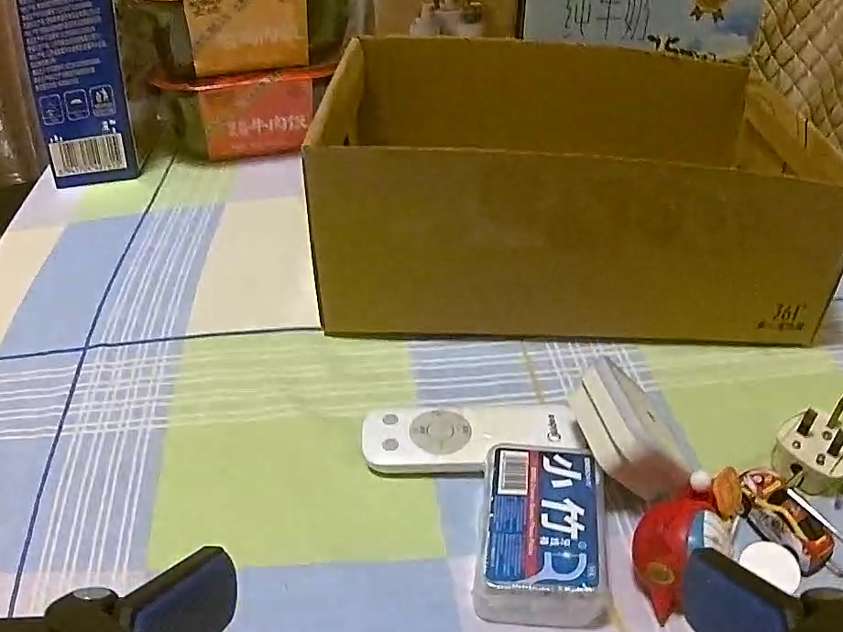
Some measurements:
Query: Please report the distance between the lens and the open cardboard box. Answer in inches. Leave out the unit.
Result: 14.7
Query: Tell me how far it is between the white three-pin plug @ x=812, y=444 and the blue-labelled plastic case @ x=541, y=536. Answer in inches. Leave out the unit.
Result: 6.8
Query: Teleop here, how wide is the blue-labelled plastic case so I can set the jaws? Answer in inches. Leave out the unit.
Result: 2.1
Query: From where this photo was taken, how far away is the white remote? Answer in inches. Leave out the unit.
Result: 13.7
